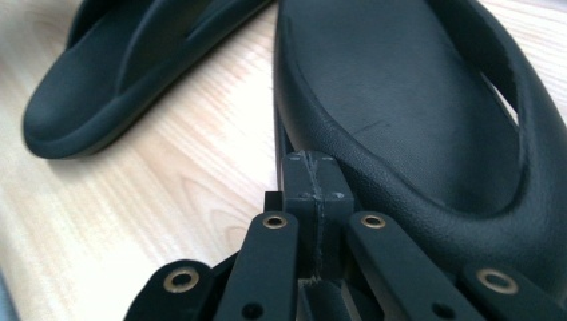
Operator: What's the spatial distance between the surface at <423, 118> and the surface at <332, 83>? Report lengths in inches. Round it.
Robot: around 2 inches
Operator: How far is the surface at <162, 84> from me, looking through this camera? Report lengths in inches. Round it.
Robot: around 8 inches
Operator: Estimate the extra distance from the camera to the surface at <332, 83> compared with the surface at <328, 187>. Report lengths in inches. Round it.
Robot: around 3 inches
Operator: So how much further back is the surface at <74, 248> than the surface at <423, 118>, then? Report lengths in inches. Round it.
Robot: around 2 inches
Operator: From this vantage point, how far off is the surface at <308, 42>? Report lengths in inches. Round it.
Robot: around 7 inches
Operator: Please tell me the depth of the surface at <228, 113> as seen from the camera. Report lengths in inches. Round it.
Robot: around 8 inches
